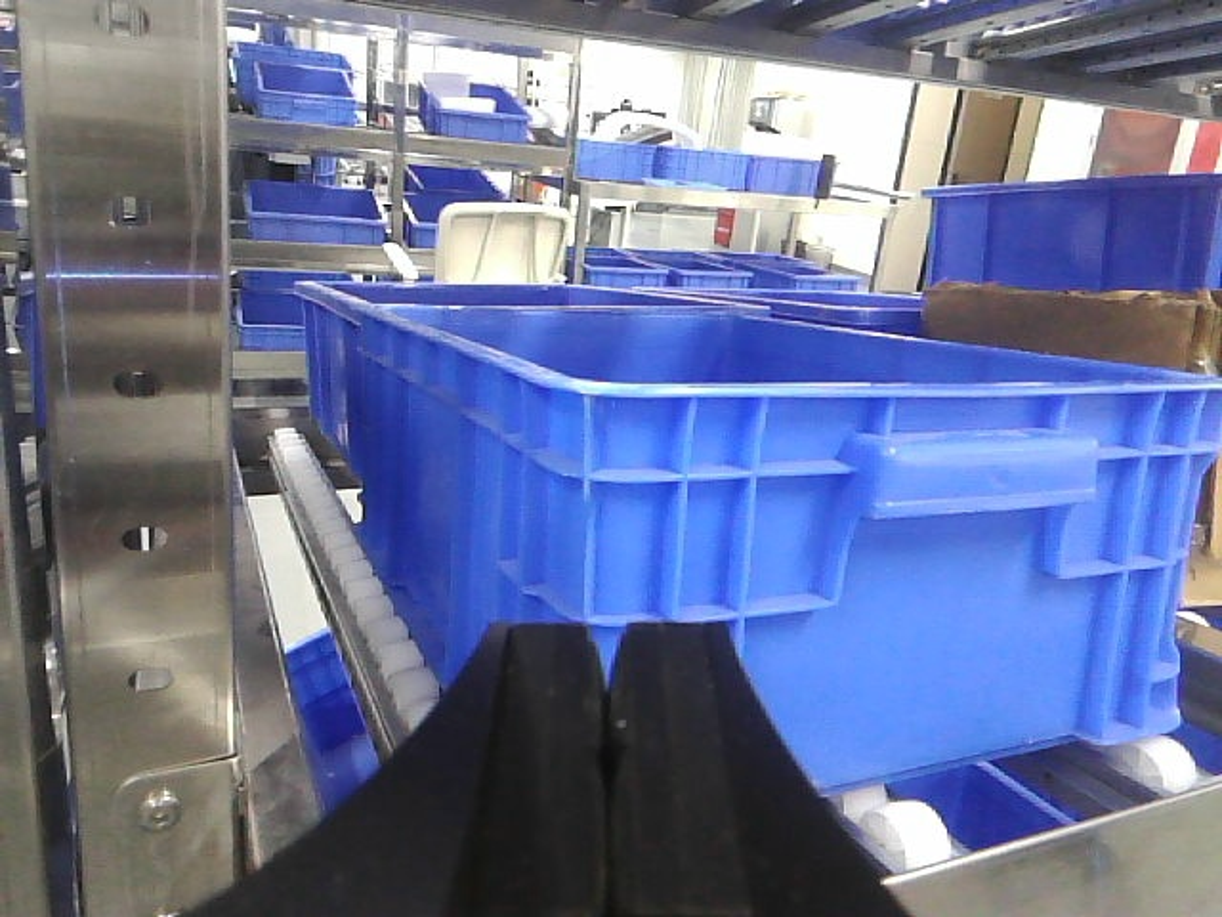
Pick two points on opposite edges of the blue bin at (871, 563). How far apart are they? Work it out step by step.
Real size: about 44.6 cm
Edges: (365, 497), (1175, 603)
Size in the image = sqrt((1175 - 365)^2 + (603 - 497)^2) = 817 px
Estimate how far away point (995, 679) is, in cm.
39.5
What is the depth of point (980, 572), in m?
0.377
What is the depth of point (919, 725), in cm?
38.1
